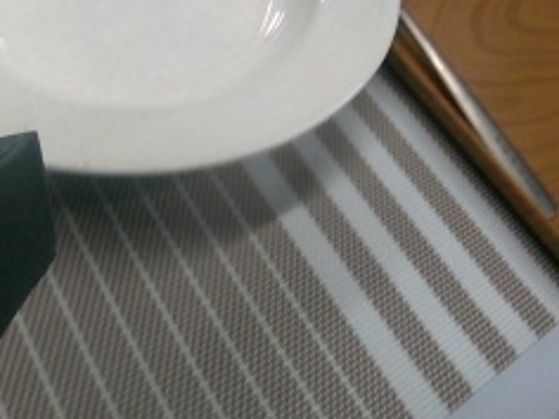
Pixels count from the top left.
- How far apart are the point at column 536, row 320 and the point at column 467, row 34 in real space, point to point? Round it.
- Roughly 14 centimeters.
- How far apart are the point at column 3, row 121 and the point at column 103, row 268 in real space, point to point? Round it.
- Roughly 5 centimeters.
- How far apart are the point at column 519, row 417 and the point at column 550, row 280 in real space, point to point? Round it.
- Roughly 5 centimeters.
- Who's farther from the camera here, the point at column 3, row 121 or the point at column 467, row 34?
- The point at column 467, row 34.
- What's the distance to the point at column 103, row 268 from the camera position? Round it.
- Roughly 16 centimeters.
